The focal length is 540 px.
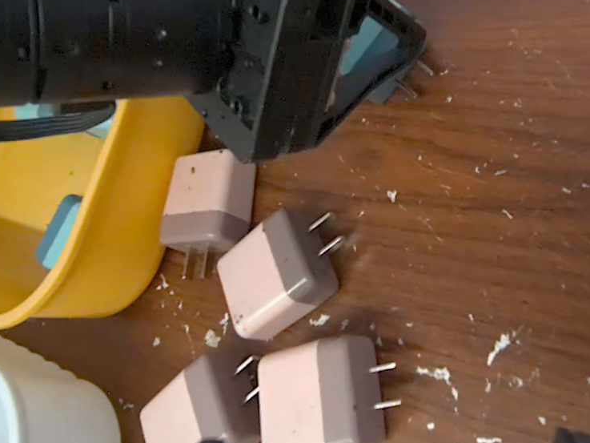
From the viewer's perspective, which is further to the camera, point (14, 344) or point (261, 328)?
point (14, 344)

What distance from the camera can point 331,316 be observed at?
0.876 feet

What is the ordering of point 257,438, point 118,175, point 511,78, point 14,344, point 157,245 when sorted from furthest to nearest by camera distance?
1. point 14,344
2. point 157,245
3. point 118,175
4. point 257,438
5. point 511,78

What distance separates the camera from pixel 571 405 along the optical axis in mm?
197

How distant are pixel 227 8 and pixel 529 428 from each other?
182 mm

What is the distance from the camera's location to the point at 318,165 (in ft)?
0.96

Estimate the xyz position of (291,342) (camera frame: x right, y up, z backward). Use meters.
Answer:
(0.001, -0.055, -0.276)

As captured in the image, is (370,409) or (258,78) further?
(370,409)

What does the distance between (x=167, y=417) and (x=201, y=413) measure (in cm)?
2.1

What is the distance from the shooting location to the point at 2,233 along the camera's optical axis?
1.418 feet

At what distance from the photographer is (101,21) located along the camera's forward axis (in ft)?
0.53

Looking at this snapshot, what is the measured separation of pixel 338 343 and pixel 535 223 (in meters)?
0.10

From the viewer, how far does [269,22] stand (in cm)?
17.1

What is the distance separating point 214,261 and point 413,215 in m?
0.12

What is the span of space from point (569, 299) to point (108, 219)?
0.718 ft

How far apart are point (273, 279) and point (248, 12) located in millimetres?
119

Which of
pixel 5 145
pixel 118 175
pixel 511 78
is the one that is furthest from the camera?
pixel 5 145

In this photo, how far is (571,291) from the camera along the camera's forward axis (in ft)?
0.68

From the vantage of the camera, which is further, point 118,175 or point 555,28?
point 118,175

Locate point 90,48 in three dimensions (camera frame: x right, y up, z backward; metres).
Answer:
(-0.059, 0.048, -0.164)

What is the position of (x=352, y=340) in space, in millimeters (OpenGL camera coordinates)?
(27, -46, -235)

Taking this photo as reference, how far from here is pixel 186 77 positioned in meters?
0.19

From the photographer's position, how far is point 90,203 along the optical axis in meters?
0.27
